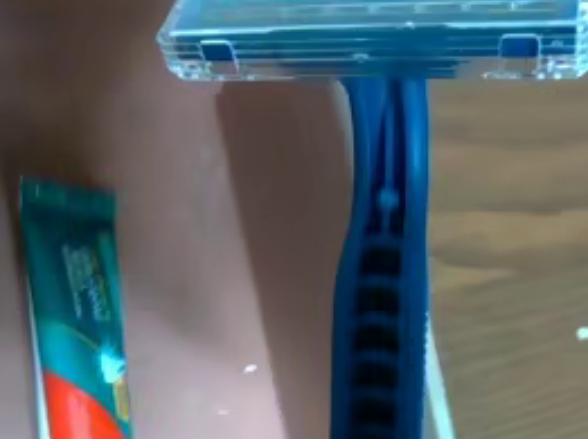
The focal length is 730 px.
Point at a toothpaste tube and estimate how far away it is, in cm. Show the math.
Position in the image: (66, 214)
Edge pixels: (42, 436), (129, 429)
Size in pixels = √((129 − 42)² + (436 − 429)²) = 87 px
True size ≈ 2.0 cm
Distance from the camera = focal length × true size ÷ size in pixels = 730 × 2.0 ÷ 87 = 16.8 cm
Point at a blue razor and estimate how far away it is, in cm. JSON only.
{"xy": [381, 34], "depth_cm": 8.2}
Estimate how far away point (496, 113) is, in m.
0.270
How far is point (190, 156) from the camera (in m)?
0.219
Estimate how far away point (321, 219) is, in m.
0.236
